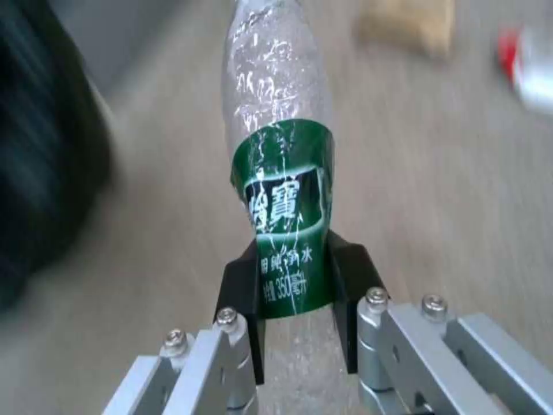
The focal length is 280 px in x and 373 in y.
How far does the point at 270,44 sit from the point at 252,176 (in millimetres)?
42

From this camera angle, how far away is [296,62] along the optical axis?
11.4cm

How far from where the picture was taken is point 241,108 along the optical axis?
4.60 inches

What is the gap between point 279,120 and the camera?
109mm

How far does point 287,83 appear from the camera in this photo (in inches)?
4.40

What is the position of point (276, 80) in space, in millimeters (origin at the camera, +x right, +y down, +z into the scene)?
(0, -37, 112)

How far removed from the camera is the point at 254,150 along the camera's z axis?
4.30 inches

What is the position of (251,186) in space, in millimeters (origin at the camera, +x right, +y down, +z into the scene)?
(-10, -5, 109)

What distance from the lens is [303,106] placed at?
11.1 centimetres

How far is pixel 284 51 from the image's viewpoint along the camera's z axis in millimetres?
114

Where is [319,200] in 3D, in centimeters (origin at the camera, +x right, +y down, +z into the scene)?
(1.6, -0.1, 10.8)

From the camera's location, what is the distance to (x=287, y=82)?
11.2cm

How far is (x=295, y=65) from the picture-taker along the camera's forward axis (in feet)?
0.372
